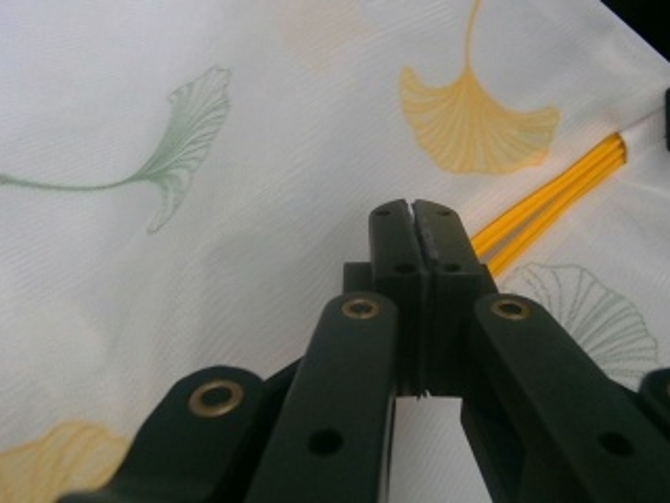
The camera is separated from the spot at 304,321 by 11.7 cm.
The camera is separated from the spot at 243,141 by 13.7 cm.
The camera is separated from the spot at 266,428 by 6.2 cm.
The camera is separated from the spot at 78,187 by 11.9 cm.
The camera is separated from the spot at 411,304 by 8.0 cm.
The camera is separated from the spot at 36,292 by 10.6 cm.
